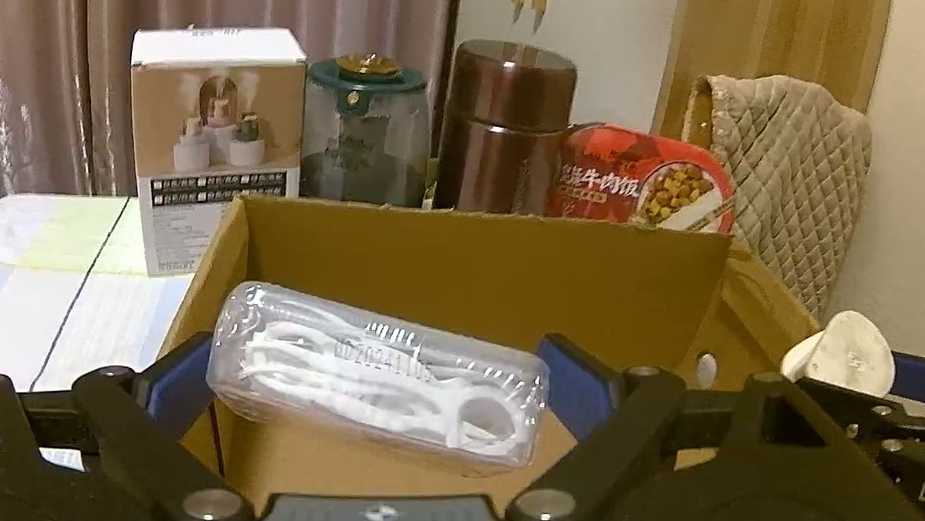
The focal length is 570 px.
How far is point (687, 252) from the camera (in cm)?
33.8
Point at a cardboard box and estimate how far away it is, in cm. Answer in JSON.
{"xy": [214, 95], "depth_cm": 39.9}
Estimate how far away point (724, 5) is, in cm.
56.4
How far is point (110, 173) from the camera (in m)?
1.289
